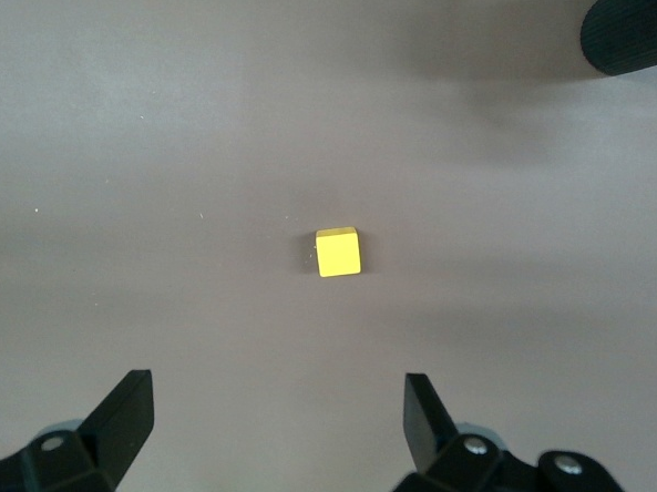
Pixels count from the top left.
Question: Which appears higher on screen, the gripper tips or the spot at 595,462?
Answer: the gripper tips

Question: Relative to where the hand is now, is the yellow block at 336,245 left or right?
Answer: right

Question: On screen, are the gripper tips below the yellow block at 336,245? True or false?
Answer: true

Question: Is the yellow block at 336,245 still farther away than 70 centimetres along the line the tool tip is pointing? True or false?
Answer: false

